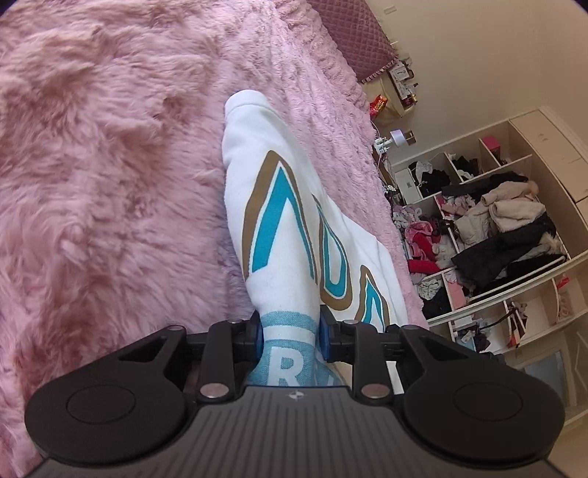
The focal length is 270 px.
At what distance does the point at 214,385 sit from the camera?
6.2 cm

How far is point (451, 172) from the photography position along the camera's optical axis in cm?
251.9

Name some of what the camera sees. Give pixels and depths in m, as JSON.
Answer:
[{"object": "white sweatshirt", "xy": [294, 220], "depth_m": 0.129}]

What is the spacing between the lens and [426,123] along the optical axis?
2.258 meters

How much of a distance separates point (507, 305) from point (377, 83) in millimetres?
1998

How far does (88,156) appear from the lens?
0.082m

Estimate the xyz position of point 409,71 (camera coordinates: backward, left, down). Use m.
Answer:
(-1.754, -0.920, -1.403)

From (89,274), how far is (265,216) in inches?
3.14

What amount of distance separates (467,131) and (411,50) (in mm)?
1129

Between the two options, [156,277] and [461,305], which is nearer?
[156,277]

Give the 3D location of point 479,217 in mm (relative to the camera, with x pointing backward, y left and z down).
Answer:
(-1971, -1588, -246)

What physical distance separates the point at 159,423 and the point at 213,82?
0.220m

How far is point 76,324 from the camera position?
0.207ft

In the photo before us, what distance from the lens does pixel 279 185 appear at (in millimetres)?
136

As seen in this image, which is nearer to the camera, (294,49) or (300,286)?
(300,286)

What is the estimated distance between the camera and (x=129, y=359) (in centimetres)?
6.9

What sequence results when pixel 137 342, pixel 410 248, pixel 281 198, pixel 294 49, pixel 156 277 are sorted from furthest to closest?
pixel 410 248
pixel 294 49
pixel 281 198
pixel 156 277
pixel 137 342

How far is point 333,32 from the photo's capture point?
1367 millimetres
